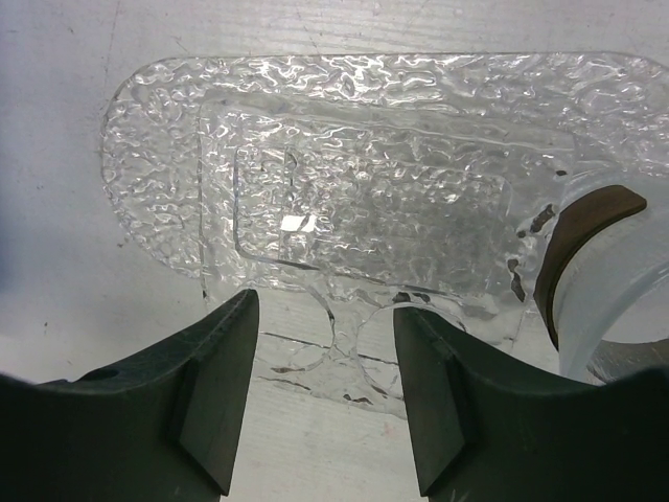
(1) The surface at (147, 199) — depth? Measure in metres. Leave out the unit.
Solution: 0.228
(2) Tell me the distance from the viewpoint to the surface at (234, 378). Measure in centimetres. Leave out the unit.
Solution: 11.4
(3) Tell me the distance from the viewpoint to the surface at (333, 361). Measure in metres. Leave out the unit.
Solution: 0.237
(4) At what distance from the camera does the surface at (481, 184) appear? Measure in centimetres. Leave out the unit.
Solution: 18.5
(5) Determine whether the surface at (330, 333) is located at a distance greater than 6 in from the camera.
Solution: yes
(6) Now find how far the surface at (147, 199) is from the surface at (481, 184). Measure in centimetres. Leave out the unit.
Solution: 17.5
